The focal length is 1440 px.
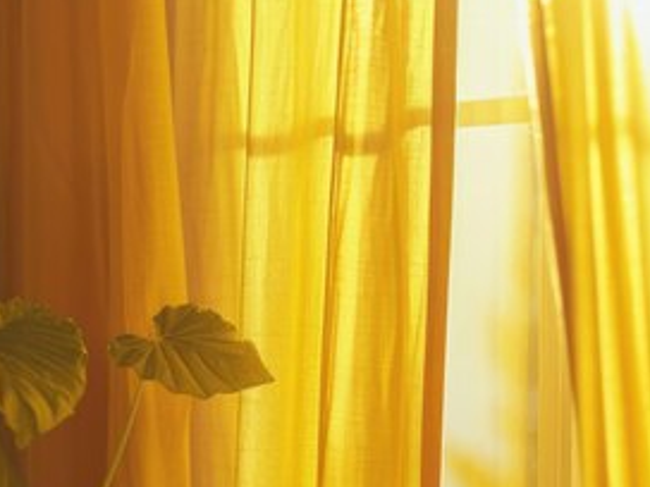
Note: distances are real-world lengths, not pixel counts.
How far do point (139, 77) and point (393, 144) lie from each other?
0.46 m

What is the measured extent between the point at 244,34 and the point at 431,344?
0.58 m

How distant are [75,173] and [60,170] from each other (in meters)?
0.02

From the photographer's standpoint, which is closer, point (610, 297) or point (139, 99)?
point (610, 297)

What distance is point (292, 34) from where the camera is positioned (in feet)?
6.75

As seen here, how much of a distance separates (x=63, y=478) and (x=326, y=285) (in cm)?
59

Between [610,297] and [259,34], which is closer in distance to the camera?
[610,297]

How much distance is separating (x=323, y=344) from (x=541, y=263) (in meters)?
0.40

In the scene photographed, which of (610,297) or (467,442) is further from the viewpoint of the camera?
(467,442)

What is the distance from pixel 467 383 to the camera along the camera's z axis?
2157 mm

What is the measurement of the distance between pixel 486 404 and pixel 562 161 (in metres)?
0.50

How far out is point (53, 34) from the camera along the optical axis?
2308 mm

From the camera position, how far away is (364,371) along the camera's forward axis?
6.22ft

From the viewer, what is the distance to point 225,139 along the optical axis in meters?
2.12

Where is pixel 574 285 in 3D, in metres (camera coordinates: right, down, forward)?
(0.31, 0.05, 1.76)

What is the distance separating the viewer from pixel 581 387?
1.74 meters

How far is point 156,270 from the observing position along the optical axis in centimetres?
214

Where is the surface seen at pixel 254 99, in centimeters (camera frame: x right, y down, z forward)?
(-10, -21, 207)

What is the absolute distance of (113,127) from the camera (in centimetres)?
221

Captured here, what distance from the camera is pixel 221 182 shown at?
2130 millimetres

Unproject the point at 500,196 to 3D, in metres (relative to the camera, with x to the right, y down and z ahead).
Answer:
(0.26, -0.07, 2.17)
